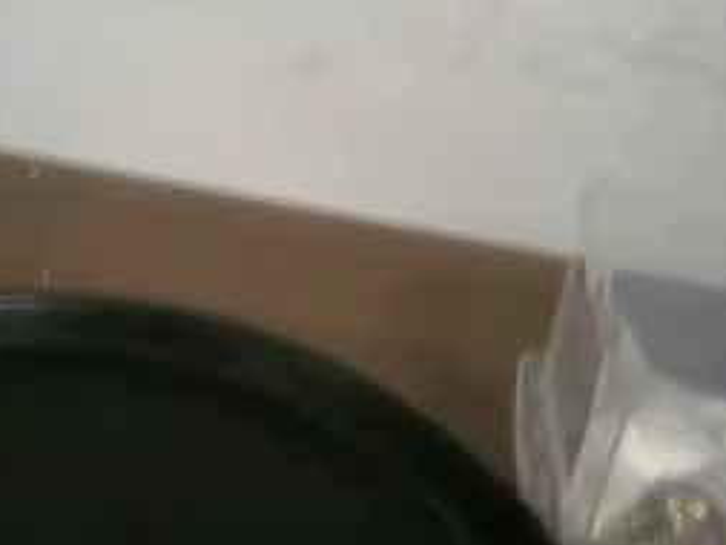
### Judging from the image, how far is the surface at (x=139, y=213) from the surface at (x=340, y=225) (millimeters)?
132

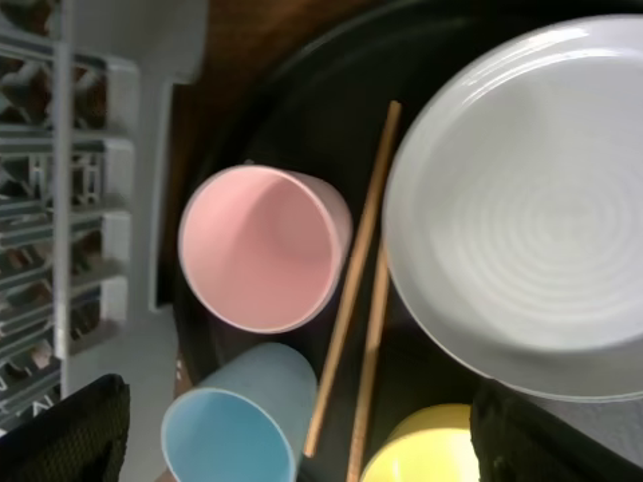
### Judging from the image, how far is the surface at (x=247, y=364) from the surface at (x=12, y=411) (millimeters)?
226

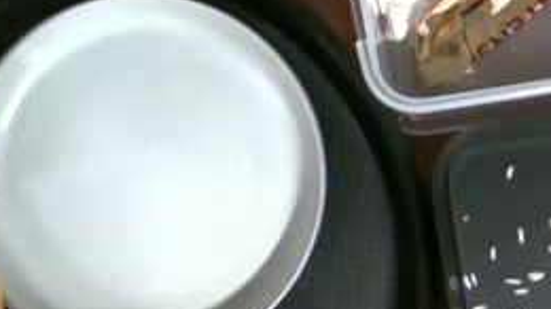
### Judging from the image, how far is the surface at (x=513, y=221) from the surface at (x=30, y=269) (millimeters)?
257

